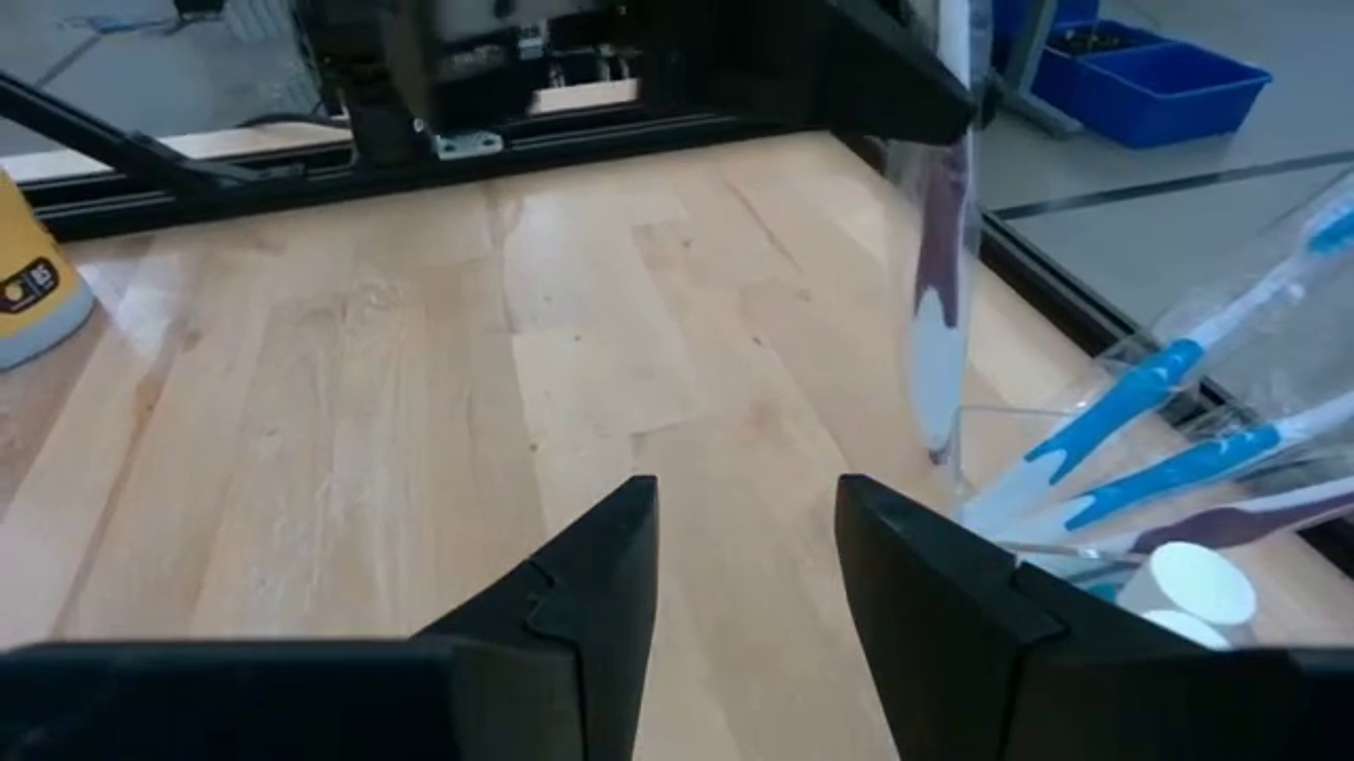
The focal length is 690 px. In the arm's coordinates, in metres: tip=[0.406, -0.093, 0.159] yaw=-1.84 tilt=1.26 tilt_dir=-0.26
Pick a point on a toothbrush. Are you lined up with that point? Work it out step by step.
Toothbrush: pixel (1158, 373)
Spot straight below the gripper: below the picture
Error right in the picture ~ 0.134 m
Error up in the picture ~ 0.090 m
Picture right, in the arm's axes = (cos(yaw), sin(yaw)) = (cos(-1.84), sin(-1.84)) = (-0.266, -0.964)
Picture up, in the arm's axes = (-sin(yaw), cos(yaw)) = (0.964, -0.266)
Move = error right * picture right + error up * picture up = 0.134 * (-0.266, -0.964) + 0.090 * (0.964, -0.266) = (0.051, -0.153) m
Target = tip + move = (0.406, -0.093) + (0.051, -0.153) = (0.457, -0.246) m
Distance to move = sqrt(0.051**2 + (-0.153)**2) = 0.161 m
Lined up (within 0.02 m)? 0.161 >= 0.02, so no
